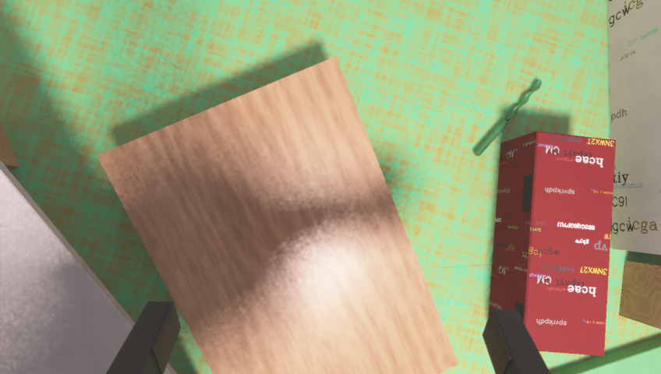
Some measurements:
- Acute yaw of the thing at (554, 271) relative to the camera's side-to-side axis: 84 degrees
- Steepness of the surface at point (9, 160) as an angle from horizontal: 90 degrees
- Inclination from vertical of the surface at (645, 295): 0 degrees
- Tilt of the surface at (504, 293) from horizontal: 90 degrees
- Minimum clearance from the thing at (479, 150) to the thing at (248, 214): 0.063 metres
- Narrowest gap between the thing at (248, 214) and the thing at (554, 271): 0.025 metres
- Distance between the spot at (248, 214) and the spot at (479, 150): 0.145 metres
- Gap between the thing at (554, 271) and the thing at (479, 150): 0.005 metres
